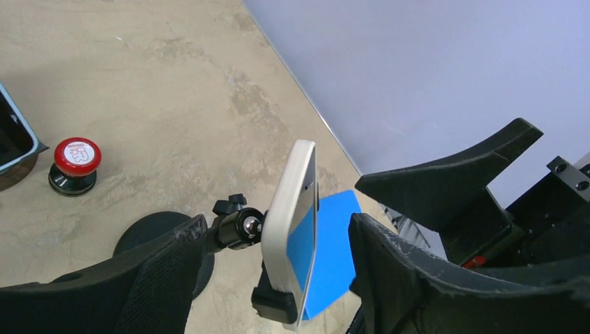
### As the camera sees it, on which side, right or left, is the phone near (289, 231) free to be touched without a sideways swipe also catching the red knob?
right

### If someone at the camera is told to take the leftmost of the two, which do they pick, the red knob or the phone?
the red knob

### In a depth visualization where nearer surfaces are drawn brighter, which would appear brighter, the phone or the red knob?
the phone

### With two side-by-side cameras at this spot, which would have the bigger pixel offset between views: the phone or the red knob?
the phone

